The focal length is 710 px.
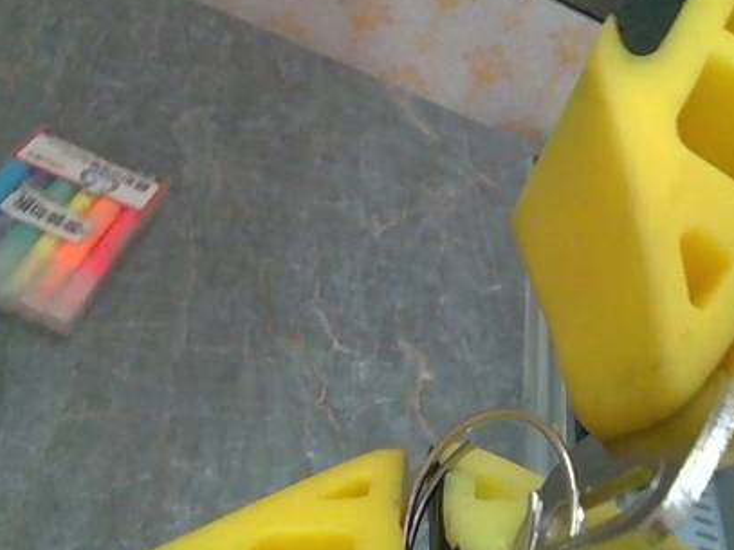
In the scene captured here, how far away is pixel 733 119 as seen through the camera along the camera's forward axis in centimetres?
6.8

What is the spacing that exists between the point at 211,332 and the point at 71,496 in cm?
12.4

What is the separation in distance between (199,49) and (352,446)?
39.2 cm

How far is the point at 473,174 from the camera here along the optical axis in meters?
0.666

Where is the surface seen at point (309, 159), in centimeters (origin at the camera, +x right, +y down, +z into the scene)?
(-4.8, -9.7, 59.6)

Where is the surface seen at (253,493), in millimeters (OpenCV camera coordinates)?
(-61, 119, 403)

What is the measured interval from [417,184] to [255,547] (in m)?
0.566

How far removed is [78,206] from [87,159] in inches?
1.70

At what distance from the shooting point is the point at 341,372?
1.549ft

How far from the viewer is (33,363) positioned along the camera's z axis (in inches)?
16.04

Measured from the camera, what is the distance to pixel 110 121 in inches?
21.40

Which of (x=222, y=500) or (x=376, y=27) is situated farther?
(x=376, y=27)

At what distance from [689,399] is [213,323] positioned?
0.419 meters

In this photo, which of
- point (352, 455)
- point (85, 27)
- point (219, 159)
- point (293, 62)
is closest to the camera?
point (352, 455)

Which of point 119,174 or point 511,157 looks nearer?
point 119,174

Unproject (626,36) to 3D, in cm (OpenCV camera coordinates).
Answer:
(2.5, -2.3, 6.6)

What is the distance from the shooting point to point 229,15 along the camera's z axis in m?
0.694

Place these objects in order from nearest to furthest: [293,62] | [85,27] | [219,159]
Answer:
[219,159] → [85,27] → [293,62]

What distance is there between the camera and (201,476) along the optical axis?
15.71 inches

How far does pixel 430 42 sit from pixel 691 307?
715mm

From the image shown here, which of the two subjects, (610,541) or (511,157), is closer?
(610,541)

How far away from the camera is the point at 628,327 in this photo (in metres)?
0.067

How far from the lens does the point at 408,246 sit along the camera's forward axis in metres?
0.571
